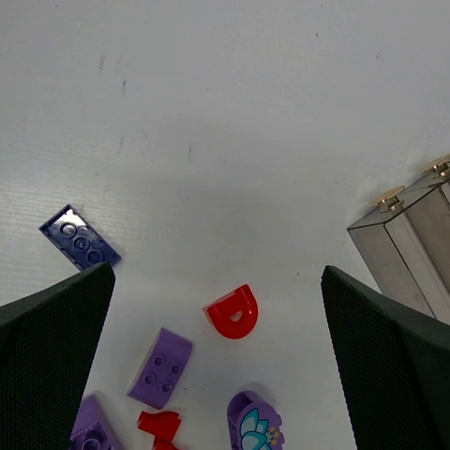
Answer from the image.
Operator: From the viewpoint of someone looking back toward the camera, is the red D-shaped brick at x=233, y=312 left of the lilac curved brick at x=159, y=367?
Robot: Yes
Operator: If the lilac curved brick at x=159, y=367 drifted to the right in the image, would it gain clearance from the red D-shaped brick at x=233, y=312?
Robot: No
